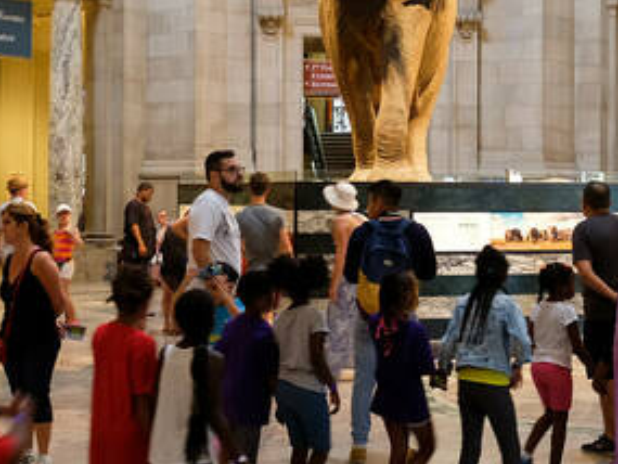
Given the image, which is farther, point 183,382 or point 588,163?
point 588,163

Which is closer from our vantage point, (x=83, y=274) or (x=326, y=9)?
(x=326, y=9)

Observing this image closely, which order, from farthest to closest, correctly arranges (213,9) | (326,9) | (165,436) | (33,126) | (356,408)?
(33,126)
(213,9)
(326,9)
(356,408)
(165,436)

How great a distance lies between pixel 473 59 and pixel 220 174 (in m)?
13.4

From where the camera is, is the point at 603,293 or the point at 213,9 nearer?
the point at 603,293

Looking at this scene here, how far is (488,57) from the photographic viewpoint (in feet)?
64.6

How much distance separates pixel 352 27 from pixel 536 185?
7.82 ft

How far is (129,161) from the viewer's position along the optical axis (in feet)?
64.7

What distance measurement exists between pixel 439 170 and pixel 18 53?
23.8ft

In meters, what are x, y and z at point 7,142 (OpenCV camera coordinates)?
(-6.67, -2.01, 25.58)

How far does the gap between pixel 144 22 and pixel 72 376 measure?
37.3 feet

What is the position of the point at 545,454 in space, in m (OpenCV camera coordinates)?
(1.40, 1.31, 6.78)

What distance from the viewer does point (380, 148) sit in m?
9.93

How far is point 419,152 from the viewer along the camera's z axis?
10.3 metres

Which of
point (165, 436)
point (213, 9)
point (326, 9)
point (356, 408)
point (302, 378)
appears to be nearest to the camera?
point (165, 436)

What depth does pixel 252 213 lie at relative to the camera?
306 inches

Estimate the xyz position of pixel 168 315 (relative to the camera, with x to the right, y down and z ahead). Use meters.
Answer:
(-1.01, 0.60, 8.34)

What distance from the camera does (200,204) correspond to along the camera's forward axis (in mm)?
6824

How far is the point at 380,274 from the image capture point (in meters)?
6.59

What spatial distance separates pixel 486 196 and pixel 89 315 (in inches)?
218

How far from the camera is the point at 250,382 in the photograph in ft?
16.9

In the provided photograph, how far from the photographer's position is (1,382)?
911 centimetres

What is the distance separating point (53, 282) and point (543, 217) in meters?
6.21
